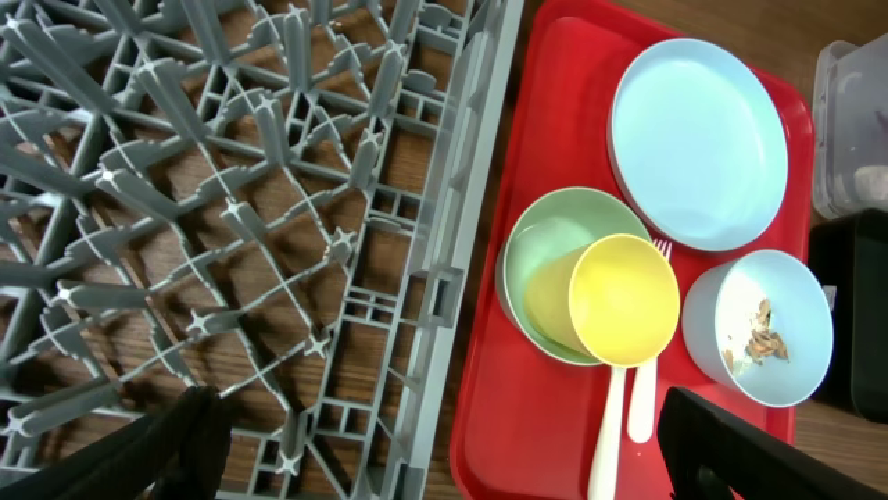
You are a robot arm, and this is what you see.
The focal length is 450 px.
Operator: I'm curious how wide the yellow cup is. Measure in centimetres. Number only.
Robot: 8.4
